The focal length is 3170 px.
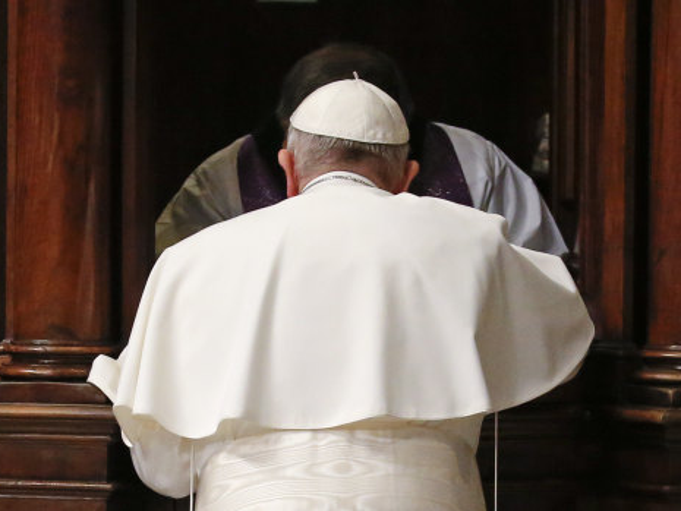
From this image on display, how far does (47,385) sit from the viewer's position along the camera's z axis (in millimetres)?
7973

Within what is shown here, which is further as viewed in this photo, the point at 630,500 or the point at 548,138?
the point at 548,138

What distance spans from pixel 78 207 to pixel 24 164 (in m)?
0.18

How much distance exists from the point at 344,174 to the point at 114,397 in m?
0.66

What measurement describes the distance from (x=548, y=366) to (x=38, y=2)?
2229 millimetres

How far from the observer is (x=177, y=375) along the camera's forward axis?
20.6 ft

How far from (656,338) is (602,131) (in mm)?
685

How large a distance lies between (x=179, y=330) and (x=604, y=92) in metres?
2.63

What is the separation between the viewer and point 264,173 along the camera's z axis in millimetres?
9636

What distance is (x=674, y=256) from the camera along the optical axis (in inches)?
321

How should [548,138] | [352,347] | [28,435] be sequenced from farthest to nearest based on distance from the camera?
1. [548,138]
2. [28,435]
3. [352,347]

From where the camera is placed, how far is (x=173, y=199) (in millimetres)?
9396

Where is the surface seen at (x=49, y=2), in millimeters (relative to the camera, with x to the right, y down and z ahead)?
(-743, -646, 8094)

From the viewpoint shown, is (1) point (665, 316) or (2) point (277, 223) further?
(1) point (665, 316)

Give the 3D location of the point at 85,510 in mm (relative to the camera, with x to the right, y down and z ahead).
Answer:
(-635, 635, 7905)

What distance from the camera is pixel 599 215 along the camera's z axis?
8665 mm

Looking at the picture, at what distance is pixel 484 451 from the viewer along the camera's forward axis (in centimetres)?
830

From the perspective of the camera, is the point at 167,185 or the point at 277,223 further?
the point at 167,185

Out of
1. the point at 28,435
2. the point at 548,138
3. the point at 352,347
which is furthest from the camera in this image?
the point at 548,138

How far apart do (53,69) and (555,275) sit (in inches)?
79.2

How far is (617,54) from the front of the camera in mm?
8508

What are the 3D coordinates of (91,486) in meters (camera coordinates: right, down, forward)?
(-0.62, 0.57, 7.87)

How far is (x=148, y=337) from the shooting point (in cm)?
627
